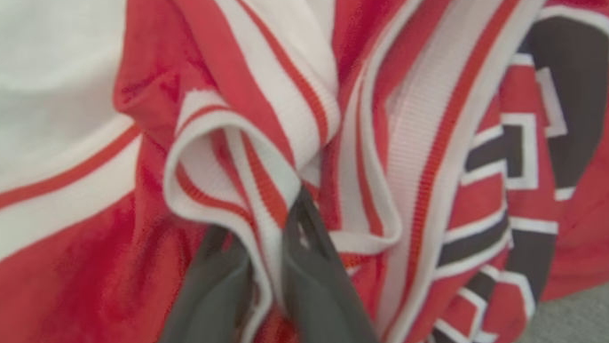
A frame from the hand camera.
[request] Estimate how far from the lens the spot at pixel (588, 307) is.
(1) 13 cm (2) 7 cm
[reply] 1
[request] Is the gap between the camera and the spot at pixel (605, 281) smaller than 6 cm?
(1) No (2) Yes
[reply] 1
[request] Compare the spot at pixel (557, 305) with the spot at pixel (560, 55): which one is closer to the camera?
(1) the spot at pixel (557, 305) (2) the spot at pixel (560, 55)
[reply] 2
